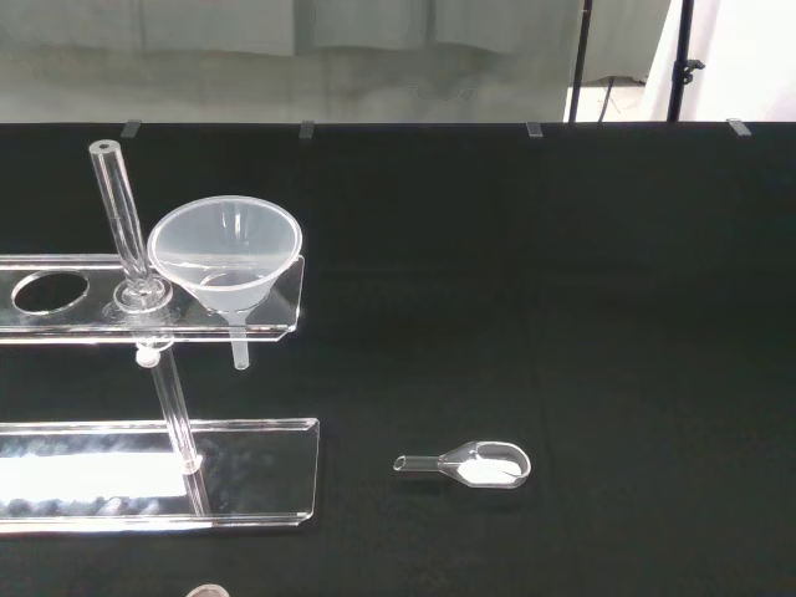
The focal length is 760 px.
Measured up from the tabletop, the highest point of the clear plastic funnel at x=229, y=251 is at 0.222 m.
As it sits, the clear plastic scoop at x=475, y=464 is 0.017 m tall.
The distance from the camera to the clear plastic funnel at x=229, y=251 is 0.488 m.
